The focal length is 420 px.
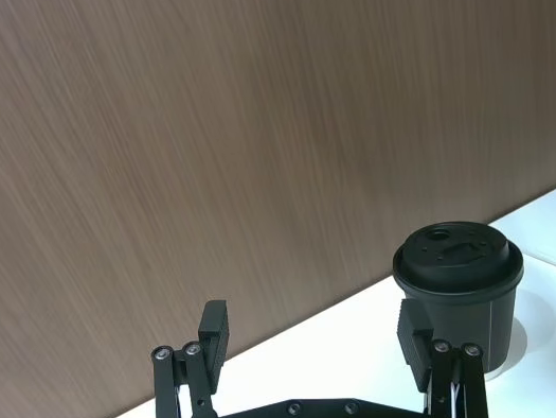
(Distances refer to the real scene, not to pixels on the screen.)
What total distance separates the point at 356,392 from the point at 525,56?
41.4 centimetres

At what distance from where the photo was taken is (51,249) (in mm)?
337

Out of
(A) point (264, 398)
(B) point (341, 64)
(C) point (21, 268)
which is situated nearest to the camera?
(C) point (21, 268)

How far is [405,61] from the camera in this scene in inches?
16.18

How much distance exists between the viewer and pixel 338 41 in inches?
14.96

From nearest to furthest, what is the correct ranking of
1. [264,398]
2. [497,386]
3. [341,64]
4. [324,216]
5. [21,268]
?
1. [497,386]
2. [21,268]
3. [264,398]
4. [341,64]
5. [324,216]

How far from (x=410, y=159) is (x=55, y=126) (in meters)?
0.332

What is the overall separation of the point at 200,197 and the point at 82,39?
147 mm

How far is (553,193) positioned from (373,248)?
27.8 centimetres

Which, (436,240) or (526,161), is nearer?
(436,240)

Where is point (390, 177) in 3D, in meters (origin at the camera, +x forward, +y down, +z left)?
(0.441, -0.033, -0.120)

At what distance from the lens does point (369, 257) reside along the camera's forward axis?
45.8cm

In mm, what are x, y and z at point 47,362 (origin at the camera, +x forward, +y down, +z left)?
(357, 131, 197)

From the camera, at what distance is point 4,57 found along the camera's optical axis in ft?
0.973

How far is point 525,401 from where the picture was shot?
0.280 meters

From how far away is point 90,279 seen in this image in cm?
35.3

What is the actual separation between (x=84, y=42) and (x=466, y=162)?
400 mm

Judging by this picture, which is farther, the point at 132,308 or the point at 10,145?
the point at 132,308

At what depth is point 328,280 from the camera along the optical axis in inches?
17.54

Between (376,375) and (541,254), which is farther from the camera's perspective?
(541,254)

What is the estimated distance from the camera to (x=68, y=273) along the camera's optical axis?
34.5 centimetres

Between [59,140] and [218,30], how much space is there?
14.9 cm

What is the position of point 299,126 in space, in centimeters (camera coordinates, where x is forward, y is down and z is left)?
(38.8, -7.5, -2.0)
